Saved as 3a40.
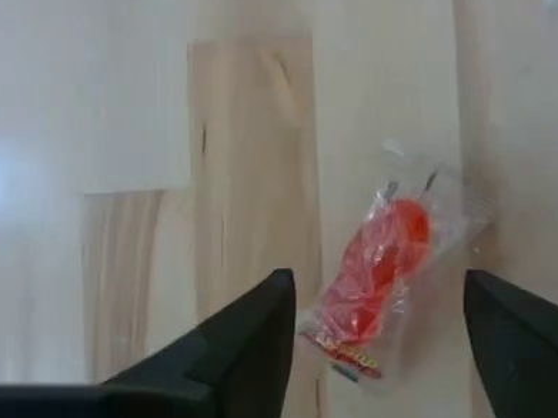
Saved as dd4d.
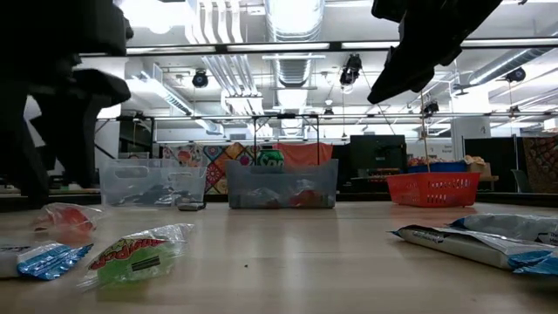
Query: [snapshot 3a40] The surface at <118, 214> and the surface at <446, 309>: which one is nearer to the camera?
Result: The surface at <446, 309>.
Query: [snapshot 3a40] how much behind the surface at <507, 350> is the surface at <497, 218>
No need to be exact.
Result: Approximately 0.05 m.
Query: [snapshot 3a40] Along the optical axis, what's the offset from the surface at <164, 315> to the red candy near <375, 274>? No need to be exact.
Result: Approximately -0.03 m.
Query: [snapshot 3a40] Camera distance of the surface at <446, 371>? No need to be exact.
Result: Approximately 0.13 m.
